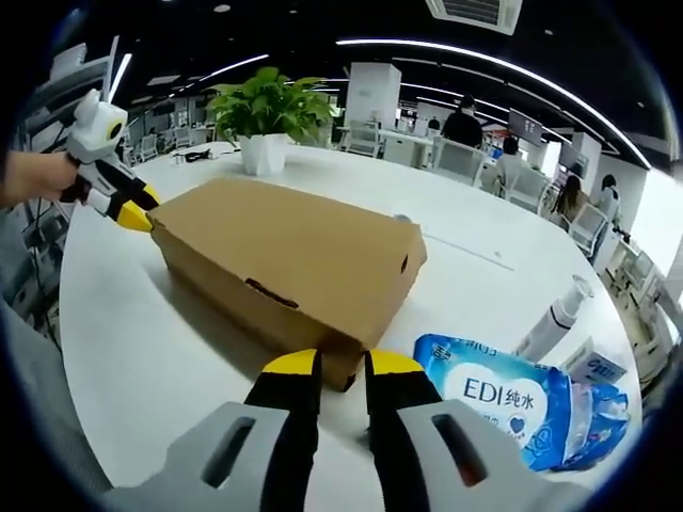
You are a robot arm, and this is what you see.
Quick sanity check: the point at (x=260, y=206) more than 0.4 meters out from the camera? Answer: no
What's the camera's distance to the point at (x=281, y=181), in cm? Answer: It's 57.7 centimeters away.
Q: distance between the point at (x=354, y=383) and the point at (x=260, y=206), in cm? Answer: About 19.0 centimeters, straight-line.
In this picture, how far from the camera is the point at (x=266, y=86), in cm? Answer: Depth: 46.7 centimeters.
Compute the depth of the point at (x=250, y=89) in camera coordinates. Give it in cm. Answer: 45.0 centimeters, roughly.
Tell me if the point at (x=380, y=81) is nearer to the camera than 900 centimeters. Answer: yes
